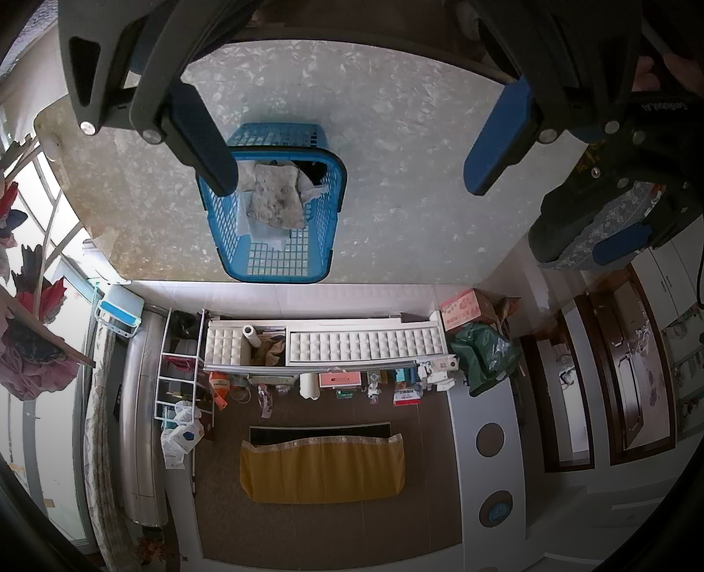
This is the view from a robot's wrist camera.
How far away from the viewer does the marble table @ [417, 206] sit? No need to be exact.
0.50 m
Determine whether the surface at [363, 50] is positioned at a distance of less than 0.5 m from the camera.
yes
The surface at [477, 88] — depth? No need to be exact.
0.29 m
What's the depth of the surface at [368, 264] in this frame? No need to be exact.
0.65 m
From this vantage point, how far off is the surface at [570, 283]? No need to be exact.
1.83 m
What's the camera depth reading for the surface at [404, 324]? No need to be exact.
1.82 m
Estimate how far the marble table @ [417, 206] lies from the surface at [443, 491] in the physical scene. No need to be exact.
2.09 m
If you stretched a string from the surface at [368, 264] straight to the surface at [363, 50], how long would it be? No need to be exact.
0.48 m
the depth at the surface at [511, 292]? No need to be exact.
1.81 m
